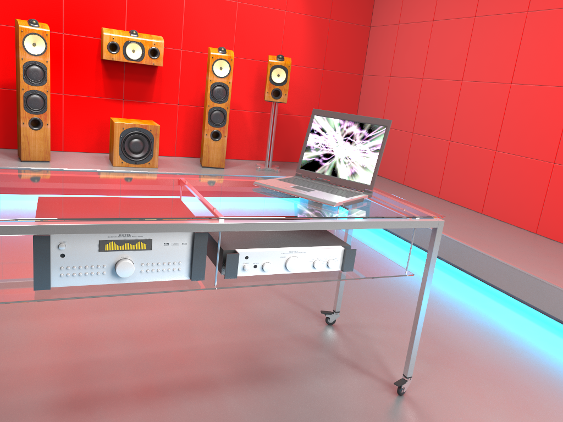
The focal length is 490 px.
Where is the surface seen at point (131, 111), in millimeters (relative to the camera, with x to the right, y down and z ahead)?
(-1382, -917, 4480)

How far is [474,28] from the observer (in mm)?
3917

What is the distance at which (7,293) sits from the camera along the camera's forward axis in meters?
1.20

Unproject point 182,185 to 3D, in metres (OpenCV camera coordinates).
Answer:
(-0.33, -0.09, 1.63)

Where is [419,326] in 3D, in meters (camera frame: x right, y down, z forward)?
(0.49, 0.41, 1.74)

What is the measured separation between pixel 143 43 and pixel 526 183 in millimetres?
3242

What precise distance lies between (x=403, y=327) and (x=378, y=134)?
1033 millimetres

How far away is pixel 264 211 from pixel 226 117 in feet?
9.91

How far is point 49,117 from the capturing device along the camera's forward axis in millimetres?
3746

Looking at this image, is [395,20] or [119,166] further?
[395,20]

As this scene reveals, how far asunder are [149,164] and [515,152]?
2.86 metres

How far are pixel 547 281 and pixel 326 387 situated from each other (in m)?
1.38

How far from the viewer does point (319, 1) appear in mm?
4912

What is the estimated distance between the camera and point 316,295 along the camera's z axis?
8.46 ft

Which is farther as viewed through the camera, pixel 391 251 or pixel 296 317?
pixel 391 251

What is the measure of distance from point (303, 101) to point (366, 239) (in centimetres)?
206

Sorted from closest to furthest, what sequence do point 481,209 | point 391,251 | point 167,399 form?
point 167,399
point 391,251
point 481,209

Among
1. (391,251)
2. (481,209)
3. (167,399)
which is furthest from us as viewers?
(481,209)

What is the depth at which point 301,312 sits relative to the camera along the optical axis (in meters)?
2.36

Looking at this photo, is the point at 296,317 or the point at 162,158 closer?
the point at 296,317

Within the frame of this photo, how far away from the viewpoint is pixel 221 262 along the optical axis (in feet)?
4.70

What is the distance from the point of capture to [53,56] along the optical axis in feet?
13.5

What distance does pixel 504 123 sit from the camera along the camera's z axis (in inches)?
144
